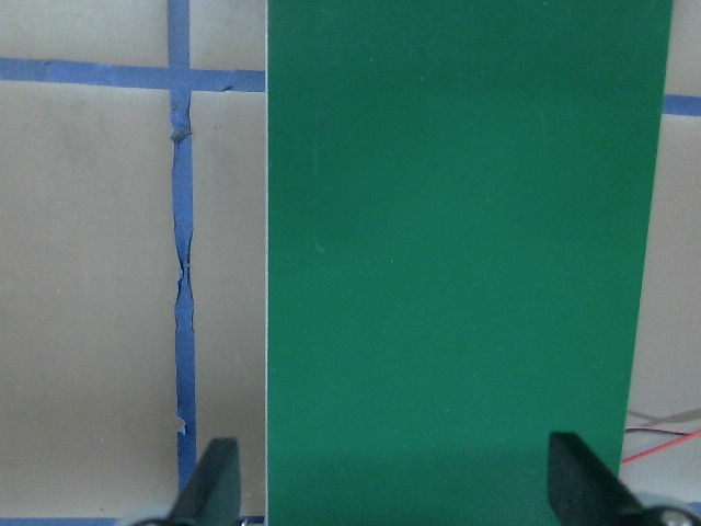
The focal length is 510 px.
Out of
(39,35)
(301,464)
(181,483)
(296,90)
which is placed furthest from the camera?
(181,483)

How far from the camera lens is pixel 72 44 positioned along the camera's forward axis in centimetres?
24.0

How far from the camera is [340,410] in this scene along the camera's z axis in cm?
20.3

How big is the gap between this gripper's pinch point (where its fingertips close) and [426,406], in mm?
50

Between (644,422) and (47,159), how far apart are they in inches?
13.84

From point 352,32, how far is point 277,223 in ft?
0.239

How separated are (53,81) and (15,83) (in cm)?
1.7

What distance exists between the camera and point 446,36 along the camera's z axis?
185 millimetres

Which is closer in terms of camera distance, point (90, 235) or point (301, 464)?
point (301, 464)

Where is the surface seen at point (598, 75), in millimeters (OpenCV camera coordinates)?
(93, -71, 192)

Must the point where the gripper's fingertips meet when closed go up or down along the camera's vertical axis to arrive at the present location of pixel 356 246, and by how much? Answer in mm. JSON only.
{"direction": "up", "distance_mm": 64}

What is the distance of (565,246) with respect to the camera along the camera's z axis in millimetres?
201

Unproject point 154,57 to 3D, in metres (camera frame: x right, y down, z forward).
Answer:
(-0.095, -0.098, 0.243)

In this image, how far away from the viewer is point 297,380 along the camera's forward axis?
200mm

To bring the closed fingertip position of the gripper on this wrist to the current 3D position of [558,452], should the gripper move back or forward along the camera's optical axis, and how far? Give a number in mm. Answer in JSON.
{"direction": "back", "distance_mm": 22}

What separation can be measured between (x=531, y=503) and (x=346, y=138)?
17.1 cm

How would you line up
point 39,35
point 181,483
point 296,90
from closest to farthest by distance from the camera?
point 296,90 → point 39,35 → point 181,483

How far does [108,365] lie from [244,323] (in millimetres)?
74

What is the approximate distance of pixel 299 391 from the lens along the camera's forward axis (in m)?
0.200

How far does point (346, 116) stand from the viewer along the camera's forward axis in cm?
18.5

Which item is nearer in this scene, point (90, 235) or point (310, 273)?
point (310, 273)

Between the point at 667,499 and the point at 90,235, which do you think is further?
the point at 667,499

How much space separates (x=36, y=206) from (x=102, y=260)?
40mm

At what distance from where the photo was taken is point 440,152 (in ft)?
0.626

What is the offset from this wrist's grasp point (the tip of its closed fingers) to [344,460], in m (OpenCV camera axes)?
(-0.015, 0.023, 0.047)

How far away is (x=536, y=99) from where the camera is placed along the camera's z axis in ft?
0.627

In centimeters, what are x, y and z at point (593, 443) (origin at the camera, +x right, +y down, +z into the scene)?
(10.2, 7.6, 21.5)
